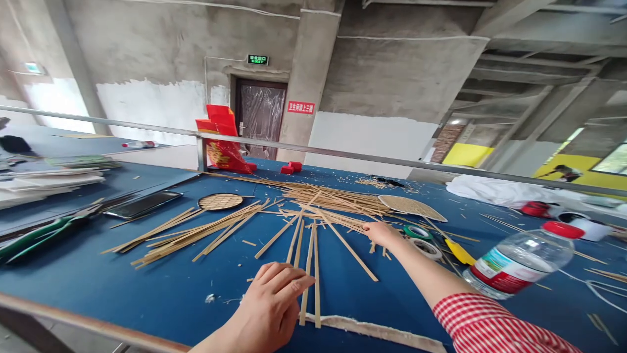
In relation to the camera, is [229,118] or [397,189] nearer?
[229,118]

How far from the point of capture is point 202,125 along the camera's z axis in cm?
64.9

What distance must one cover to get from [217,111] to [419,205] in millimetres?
1136

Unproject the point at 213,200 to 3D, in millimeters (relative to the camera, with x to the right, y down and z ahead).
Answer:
(-353, 111, 508)

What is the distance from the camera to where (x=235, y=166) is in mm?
786

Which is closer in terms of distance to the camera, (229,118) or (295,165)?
(229,118)

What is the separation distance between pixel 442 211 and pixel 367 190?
349 millimetres

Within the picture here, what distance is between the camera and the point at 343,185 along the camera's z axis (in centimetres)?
94.3

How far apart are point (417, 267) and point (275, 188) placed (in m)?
0.550

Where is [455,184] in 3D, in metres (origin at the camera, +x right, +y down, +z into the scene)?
(1.049, 0.072, 1.320)

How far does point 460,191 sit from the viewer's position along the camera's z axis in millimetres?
1240

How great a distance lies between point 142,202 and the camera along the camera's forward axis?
1.393 feet

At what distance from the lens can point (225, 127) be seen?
27.05 inches

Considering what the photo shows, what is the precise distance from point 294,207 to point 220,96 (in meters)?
3.068

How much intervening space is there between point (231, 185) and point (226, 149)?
0.240 metres

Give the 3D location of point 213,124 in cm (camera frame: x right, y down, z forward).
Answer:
(-46.4, -32.4, 66.1)

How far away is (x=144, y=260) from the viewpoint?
26.4 centimetres

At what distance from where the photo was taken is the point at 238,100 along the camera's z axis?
2.607m

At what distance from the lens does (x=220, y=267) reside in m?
0.285

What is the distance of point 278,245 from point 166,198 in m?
0.440
